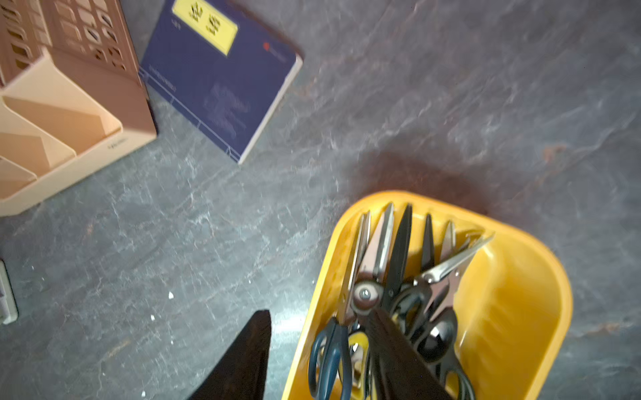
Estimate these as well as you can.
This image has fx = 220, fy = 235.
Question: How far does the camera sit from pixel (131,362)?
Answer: 13.4 in

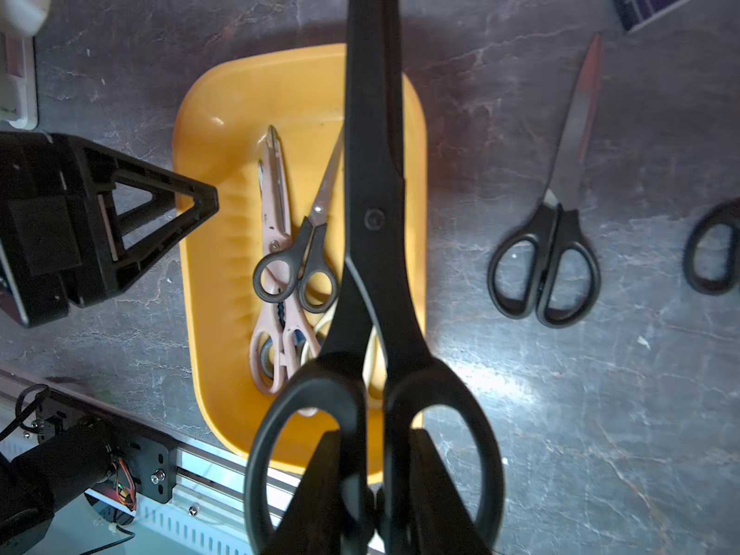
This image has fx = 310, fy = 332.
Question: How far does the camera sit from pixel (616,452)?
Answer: 8.6 in

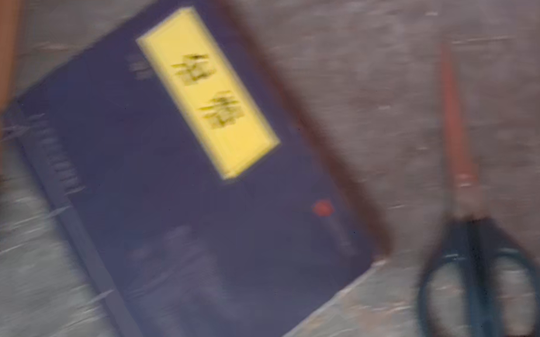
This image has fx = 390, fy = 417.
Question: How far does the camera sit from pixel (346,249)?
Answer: 7.5 in

